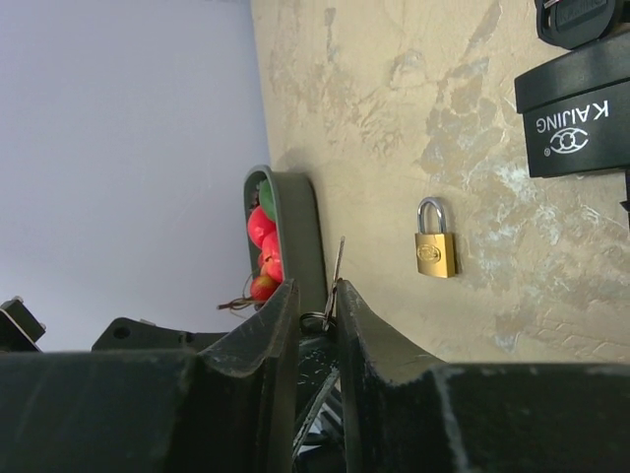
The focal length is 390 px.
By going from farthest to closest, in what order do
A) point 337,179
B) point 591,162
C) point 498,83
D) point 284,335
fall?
1. point 337,179
2. point 498,83
3. point 591,162
4. point 284,335

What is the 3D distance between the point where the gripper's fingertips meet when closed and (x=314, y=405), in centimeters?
5.1

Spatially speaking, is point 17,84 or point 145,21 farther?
point 145,21

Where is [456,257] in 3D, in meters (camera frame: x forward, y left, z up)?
(0.273, -0.094, -0.011)

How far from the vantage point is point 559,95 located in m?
0.157

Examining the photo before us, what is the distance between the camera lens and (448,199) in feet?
0.896

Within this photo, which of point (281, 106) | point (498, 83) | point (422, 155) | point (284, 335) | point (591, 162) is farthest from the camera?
point (281, 106)

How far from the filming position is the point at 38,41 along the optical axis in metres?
0.651

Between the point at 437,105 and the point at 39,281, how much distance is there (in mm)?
691

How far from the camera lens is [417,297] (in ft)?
1.068

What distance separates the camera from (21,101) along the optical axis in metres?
0.641

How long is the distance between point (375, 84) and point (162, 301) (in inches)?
22.04

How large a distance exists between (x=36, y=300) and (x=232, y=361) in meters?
0.738

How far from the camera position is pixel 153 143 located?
27.95 inches

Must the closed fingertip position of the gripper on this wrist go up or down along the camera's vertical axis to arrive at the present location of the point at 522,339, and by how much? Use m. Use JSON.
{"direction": "down", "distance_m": 0.039}

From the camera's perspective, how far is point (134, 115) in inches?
27.57

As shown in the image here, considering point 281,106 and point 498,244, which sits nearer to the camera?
point 498,244

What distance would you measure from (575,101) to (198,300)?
692 mm

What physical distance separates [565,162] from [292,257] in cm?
37.2

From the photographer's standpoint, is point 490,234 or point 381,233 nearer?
point 490,234

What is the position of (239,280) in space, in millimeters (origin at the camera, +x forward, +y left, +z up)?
(759, 163, -74)

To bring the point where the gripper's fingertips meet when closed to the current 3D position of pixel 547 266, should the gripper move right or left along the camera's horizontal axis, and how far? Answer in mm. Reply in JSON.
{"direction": "right", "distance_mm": 121}

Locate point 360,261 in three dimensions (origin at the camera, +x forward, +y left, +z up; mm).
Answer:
(423, -41, -21)

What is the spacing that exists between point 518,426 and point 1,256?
0.807 m

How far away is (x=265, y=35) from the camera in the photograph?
67.1cm

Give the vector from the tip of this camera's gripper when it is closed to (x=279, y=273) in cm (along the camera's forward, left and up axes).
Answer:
(37.0, 5.7, -2.4)

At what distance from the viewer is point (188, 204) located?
2.393ft
